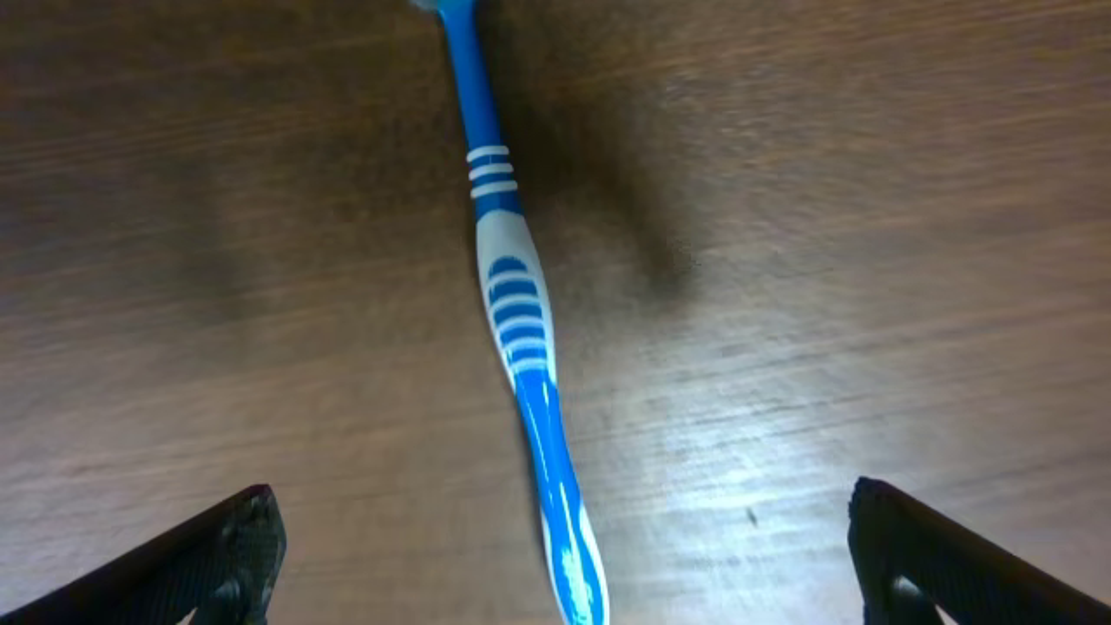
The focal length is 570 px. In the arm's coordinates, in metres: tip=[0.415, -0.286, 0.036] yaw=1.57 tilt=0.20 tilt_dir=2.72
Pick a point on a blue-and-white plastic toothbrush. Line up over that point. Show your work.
Blue-and-white plastic toothbrush: at (518, 330)
Spot straight below the gripper: (537, 422)
Gap right in the image ≈ -0.005 m
Gap up in the image ≈ 0.022 m
Image right, in the arm's axes = (cos(yaw), sin(yaw)) = (cos(1.57), sin(1.57)) = (0.001, 1.000)
Image up, in the arm's axes = (-sin(yaw), cos(yaw)) = (-1.000, 0.001)
Move = gap right · image right + gap up · image up = -0.005 · (0.001, 1.000) + 0.022 · (-1.000, 0.001) = (-0.022, -0.005) m
Goal = tip + move = (0.415, -0.286) + (-0.022, -0.005) = (0.393, -0.291) m
Length of the move = √((-0.022)² + (-0.005)²) = 0.023 m
Lined up to begin with (within 0.02 m)? 0.023 ≥ 0.02, so no
